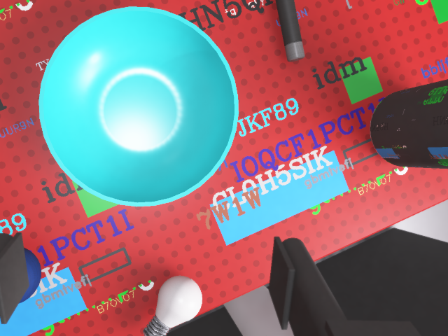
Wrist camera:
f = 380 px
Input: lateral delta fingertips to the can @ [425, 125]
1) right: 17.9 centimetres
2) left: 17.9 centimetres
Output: 1
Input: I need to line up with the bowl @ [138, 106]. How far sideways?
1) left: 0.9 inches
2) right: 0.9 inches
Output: 1
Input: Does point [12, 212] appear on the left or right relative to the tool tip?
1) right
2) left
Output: 2
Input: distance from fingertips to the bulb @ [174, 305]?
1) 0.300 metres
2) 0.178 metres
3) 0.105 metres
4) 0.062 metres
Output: 2
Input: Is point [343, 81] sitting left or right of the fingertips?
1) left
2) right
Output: 2
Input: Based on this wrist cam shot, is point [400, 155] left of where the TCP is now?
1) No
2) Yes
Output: 1
